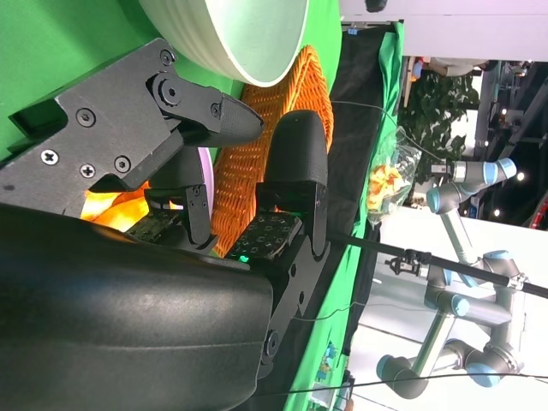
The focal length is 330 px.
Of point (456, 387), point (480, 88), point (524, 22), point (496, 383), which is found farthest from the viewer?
point (480, 88)

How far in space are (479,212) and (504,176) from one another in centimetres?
489.5

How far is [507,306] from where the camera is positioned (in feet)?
5.182

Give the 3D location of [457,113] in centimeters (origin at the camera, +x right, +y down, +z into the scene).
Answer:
(251.0, -128.8, 463.9)

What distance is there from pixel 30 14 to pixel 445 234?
6.916ft

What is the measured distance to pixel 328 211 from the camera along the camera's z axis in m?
1.011

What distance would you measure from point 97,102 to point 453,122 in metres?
5.322

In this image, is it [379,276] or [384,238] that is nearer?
[379,276]

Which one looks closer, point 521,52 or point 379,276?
point 379,276

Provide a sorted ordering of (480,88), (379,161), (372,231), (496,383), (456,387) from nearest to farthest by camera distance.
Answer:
(379,161) < (372,231) < (496,383) < (456,387) < (480,88)

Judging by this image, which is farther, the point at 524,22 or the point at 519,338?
the point at 524,22

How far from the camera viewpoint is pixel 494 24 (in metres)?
2.288

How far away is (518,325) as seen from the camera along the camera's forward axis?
1539 millimetres

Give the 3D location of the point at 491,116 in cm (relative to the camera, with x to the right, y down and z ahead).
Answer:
(330.3, -138.8, 513.1)

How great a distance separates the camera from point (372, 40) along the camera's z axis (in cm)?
116.0

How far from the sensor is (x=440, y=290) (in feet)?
4.792

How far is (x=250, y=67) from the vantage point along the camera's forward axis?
1.005ft

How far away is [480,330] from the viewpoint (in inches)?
64.68

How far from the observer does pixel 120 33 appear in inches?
9.46

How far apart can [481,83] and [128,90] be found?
19.814 feet

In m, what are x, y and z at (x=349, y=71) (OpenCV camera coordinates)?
(0.243, -0.460, 1.140)

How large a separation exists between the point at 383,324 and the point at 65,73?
2.034 meters

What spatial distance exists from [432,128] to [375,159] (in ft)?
13.531
